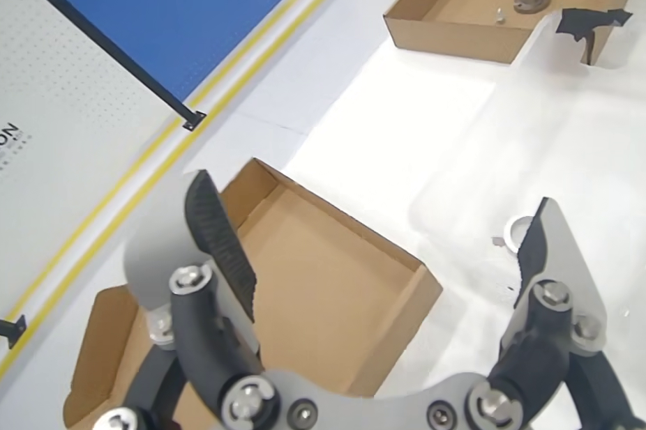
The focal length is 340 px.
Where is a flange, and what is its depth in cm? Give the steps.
Location: (529, 0)
Edge pixels: (513, 0), (550, 0)
Span in pixels = 550 - 513 = 37 px
Real span ~ 5.4 cm
Depth = focal length * real span / span in pixels = 340 * 5.4 / 37 = 49.6 cm
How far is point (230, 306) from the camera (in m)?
0.09
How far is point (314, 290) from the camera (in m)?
0.41
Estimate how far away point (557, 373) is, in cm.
6.7
